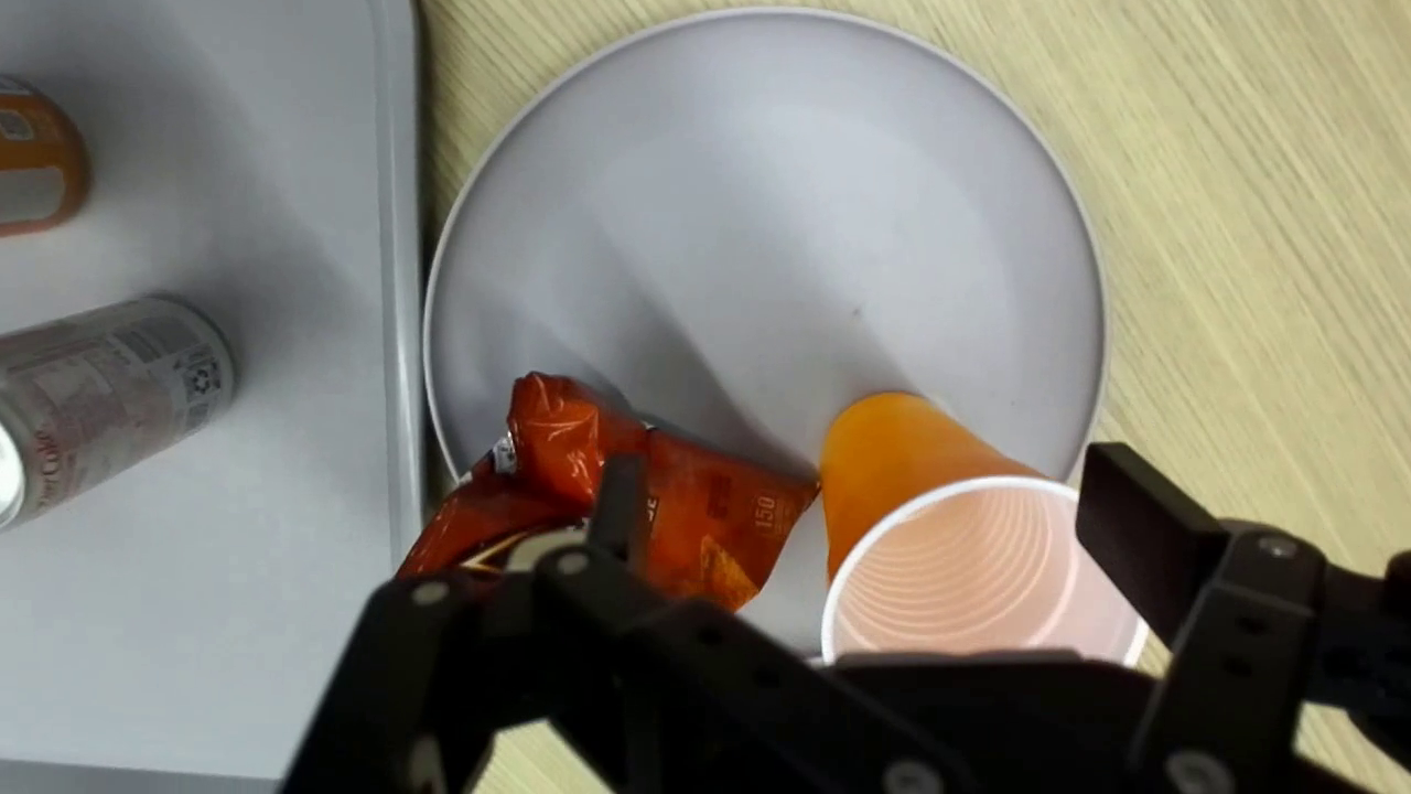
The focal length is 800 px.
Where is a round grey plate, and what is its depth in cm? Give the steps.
Location: (766, 229)
Edge pixels: (442, 239), (1091, 245)
Apparent span = √((1091 - 442)² + (245 - 239)²) = 649 px
True span ≈ 24.3 cm
Distance from the camera = focal length × true span / apparent span = 800 × 24.3 / 649 = 30.0 cm
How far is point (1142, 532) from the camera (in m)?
0.14
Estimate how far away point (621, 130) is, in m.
0.30
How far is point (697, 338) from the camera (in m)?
0.32
